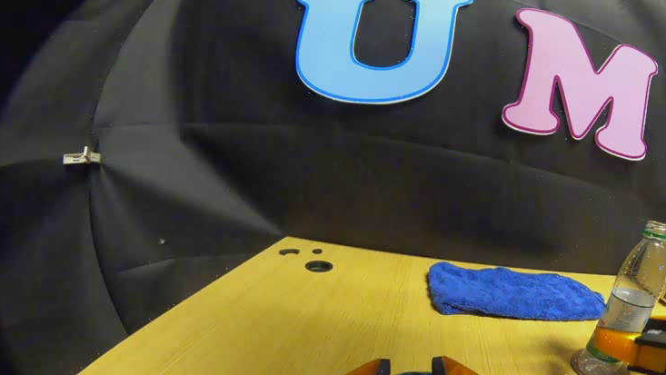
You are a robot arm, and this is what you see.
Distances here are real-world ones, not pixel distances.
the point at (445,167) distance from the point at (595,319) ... 16.9 inches.
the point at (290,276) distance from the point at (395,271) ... 8.1 inches.
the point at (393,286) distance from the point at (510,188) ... 12.2 inches.
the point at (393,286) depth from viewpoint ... 18.4 inches.
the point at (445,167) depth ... 20.2 inches.
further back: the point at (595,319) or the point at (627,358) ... The point at (595,319).
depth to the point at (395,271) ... 21.0 inches.
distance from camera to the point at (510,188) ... 18.9 inches.
